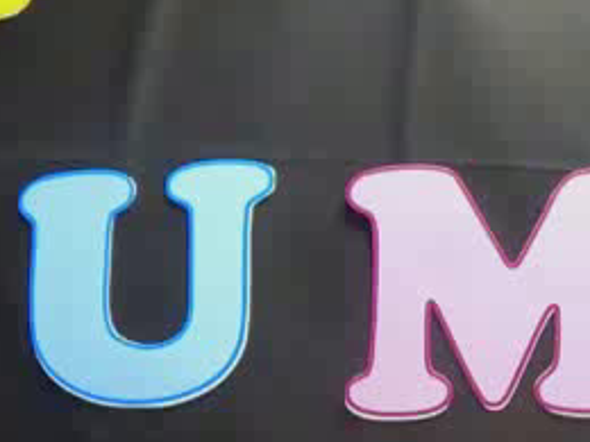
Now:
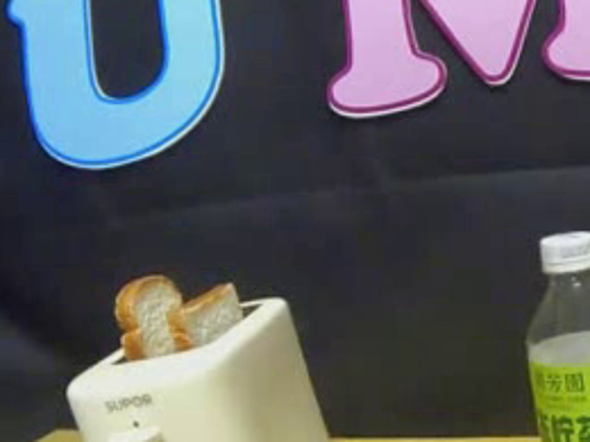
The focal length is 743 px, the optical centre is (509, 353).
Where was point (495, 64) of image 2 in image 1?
[495, 392]
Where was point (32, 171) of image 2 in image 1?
[21, 379]
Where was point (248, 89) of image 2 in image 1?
[263, 362]
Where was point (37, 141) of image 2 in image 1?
[34, 354]
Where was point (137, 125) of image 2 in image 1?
[148, 374]
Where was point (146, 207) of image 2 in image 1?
out of view
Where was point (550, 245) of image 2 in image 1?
out of view
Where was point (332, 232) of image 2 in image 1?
out of view
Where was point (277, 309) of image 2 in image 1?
out of view
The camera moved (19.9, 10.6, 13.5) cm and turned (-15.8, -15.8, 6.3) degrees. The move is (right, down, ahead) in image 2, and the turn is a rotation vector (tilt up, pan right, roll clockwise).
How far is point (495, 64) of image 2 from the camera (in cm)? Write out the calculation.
Same point in image 1: (495, 392)
Lens distortion: too large to triangulate
Estimated depth ≈ 59.5 cm
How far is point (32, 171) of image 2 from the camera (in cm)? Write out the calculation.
Same point in image 1: (21, 379)
Lens distortion: too large to triangulate
Estimated depth ≈ 71.1 cm
